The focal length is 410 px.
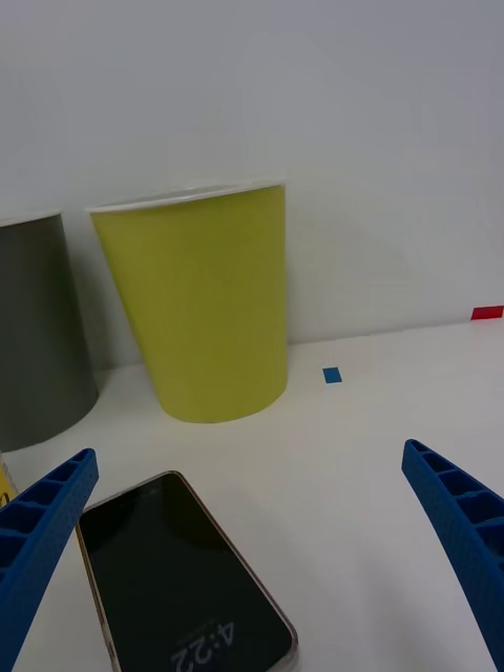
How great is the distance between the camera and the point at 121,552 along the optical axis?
0.25 m

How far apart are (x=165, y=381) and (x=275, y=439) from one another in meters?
0.13

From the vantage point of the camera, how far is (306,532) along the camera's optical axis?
0.29 metres

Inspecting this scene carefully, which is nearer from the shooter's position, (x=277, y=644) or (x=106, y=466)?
(x=277, y=644)

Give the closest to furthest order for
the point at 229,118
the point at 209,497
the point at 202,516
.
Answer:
the point at 202,516 < the point at 209,497 < the point at 229,118

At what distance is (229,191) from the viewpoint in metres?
0.33

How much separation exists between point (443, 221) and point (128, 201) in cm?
39.6

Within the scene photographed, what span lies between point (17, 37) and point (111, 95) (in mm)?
104

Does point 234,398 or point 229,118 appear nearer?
point 234,398

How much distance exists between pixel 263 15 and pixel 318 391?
40.9cm

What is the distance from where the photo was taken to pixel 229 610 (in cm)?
21.0

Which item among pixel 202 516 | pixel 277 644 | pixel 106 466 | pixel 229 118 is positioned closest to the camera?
pixel 277 644

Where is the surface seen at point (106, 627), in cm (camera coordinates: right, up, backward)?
(-7.4, -15.0, -21.0)

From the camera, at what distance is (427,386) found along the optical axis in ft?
1.46

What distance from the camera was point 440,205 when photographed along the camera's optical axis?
0.53 m

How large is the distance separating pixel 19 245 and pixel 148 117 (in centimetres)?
21.3

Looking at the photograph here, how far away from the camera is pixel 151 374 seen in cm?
45.1

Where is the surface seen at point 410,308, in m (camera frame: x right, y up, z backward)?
(0.225, 0.041, -0.580)

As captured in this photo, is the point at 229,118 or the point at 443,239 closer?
the point at 229,118

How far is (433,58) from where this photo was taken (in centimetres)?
45.7

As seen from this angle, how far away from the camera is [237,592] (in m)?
0.22

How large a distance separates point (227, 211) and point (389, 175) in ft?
0.89

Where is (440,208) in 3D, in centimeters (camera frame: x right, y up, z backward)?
(24.5, 16.6, -52.7)
